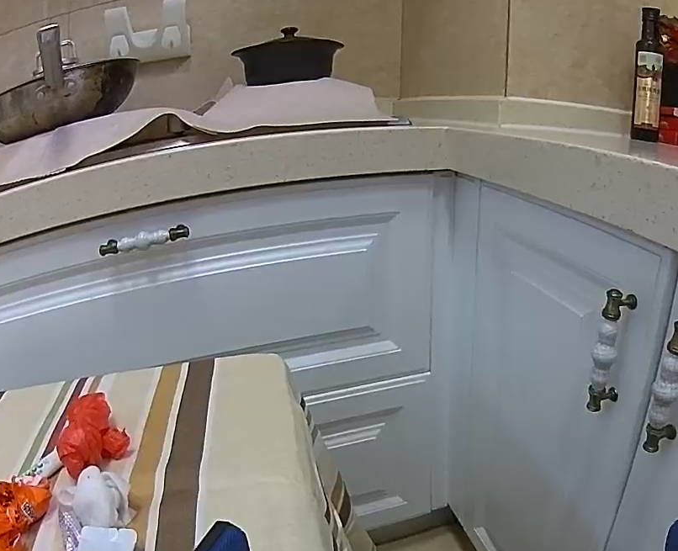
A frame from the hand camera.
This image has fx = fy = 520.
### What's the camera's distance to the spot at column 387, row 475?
0.841 m.

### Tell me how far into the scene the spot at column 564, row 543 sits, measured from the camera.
Somewhere near 0.513 m.

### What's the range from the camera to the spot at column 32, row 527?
Somewhere near 0.314 m.

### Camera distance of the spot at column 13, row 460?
Roughly 0.399 m from the viewpoint.

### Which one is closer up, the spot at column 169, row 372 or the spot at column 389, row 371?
The spot at column 169, row 372 is closer.

